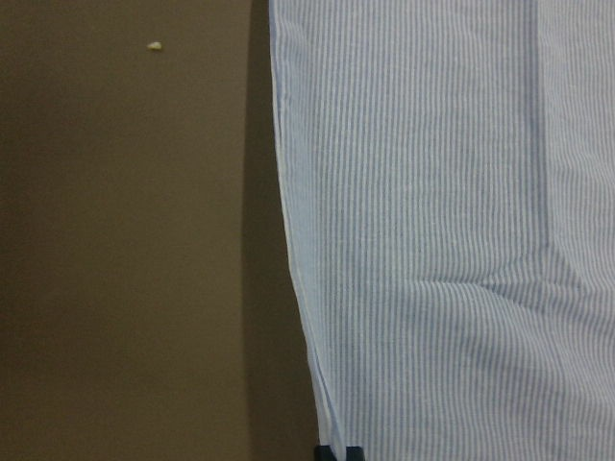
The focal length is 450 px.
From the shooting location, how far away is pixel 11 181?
0.172 m

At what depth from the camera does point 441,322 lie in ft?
0.611

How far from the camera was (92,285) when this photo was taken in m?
0.171

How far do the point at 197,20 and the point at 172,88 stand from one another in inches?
1.32

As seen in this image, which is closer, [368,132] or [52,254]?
[52,254]

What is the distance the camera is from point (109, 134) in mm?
180

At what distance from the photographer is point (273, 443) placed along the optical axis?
173 millimetres

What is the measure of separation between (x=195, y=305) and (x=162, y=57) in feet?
0.345

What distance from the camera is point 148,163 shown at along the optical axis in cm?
18.1

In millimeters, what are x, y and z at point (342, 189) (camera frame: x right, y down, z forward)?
(15, -19, 191)

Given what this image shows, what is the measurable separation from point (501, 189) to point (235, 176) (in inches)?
4.70

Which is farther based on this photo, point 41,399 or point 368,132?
point 368,132

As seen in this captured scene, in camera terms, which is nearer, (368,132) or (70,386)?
(70,386)

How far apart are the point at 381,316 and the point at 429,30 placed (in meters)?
0.135

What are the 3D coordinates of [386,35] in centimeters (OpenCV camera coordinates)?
(3.6, -9.1, 20.6)

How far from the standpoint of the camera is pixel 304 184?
7.45 inches

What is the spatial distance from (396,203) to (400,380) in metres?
0.074

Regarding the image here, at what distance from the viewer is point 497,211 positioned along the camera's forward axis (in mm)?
202

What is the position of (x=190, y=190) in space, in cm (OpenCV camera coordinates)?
(-4.8, -1.7, 18.2)

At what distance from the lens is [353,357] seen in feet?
0.593

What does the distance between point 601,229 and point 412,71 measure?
0.376ft
